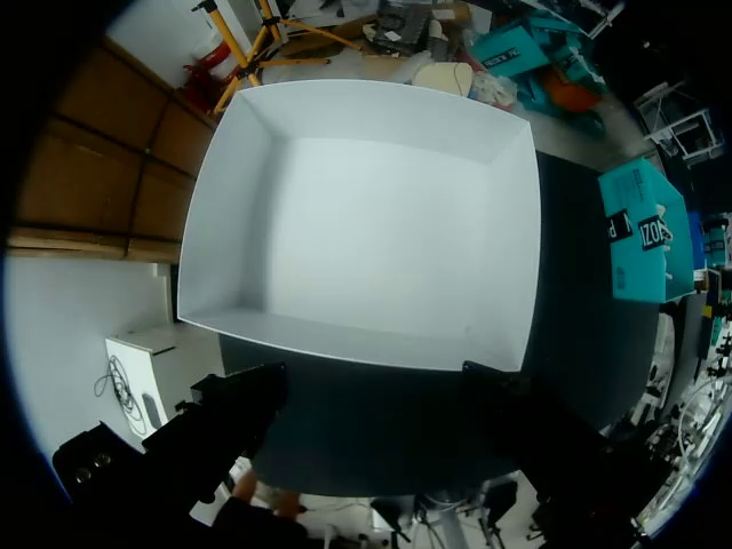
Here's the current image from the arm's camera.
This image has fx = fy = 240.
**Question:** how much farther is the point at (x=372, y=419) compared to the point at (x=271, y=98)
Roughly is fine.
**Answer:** 0.11 m

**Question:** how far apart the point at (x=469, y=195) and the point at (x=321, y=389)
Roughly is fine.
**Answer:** 0.38 m

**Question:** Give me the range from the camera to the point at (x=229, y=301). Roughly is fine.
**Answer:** 0.31 m

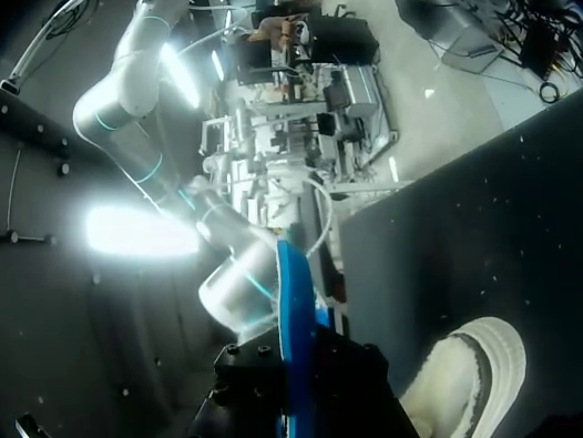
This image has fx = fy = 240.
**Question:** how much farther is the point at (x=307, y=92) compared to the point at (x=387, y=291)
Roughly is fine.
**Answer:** 3.70 m

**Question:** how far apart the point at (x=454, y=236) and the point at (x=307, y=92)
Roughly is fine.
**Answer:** 4.58 m

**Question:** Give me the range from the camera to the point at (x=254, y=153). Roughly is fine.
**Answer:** 1.85 m

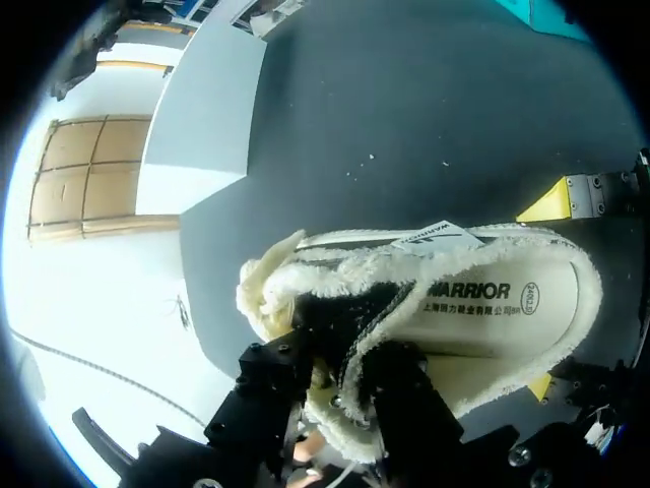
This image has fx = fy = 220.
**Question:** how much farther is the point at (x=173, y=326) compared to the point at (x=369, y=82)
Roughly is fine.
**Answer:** 0.89 m

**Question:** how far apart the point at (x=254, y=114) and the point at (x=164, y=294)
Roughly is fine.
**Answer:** 1.30 m

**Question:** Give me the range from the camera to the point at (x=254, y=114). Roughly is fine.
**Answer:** 0.25 m

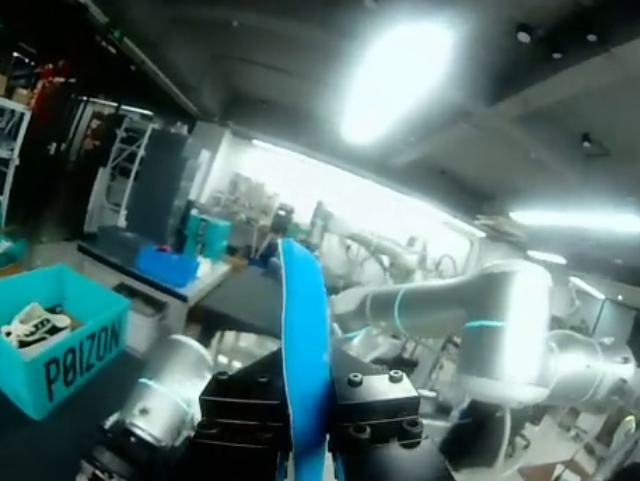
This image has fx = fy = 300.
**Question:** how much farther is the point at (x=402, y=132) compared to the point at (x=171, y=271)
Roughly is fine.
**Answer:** 2.81 m

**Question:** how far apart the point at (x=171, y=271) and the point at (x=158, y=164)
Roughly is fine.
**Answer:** 0.73 m

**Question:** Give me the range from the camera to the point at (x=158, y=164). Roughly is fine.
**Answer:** 1.64 m

